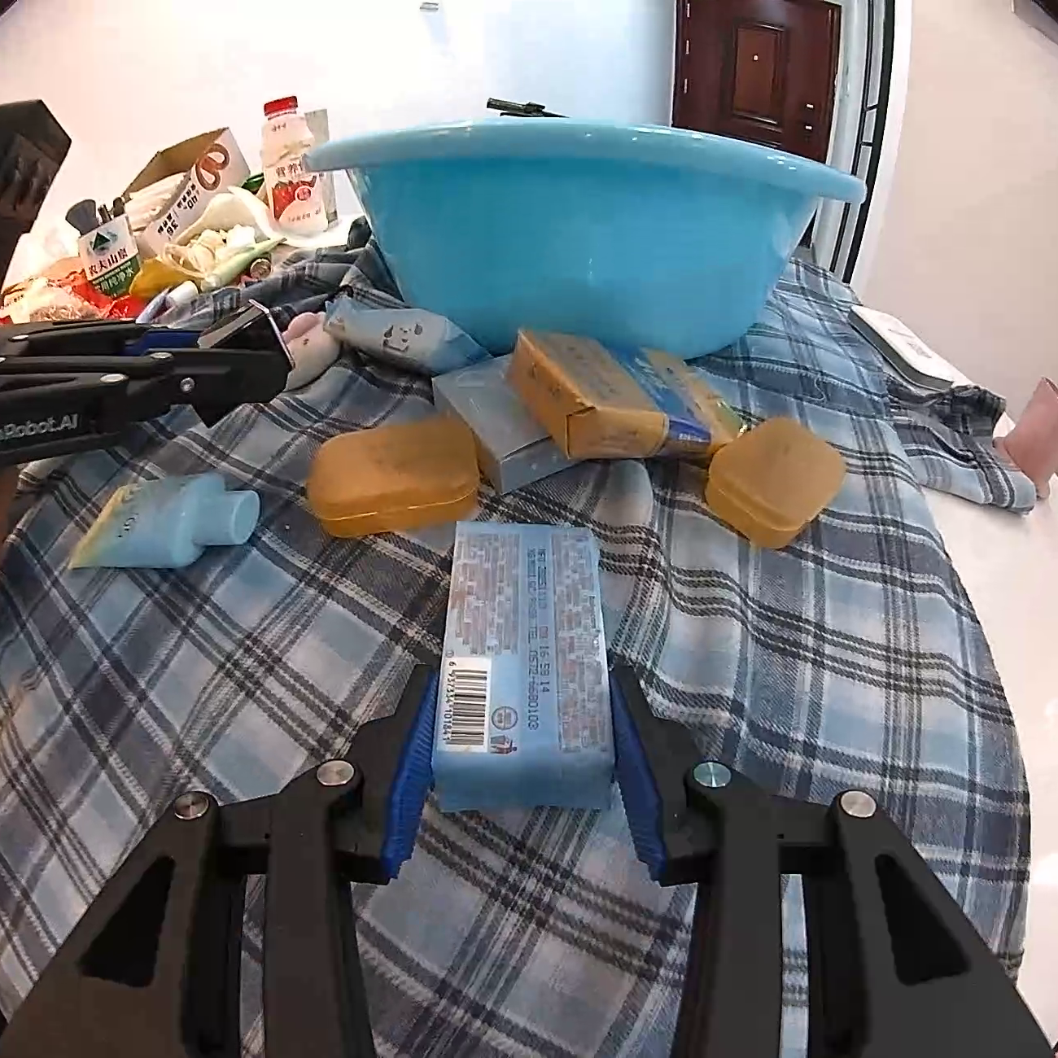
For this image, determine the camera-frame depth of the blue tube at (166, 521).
0.154m

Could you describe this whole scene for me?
A black robot gripper with blue pads works over a surface covered with a blue and grey plaid cloth, with another robot arm at the left. Small toiletry-like items lie in front of a large light blue basin, and assorted groceries are heaped behind on the left. In the background there are white walls and a dark reddish-brown door.

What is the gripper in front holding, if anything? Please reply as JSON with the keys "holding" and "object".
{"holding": true, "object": "light blue rectangular pack with a barcode"}

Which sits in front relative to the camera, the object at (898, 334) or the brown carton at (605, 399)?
The brown carton

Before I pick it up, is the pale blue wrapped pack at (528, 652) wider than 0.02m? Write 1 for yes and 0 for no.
1

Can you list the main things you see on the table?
There is a big light blue basin, two orange-yellow soap-box-like cases, a light blue tube, several small boxes and packets, a bottle with a red cap and a pile of groceries on a plaid cloth.

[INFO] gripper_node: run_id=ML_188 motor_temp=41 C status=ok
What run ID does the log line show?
ML_188

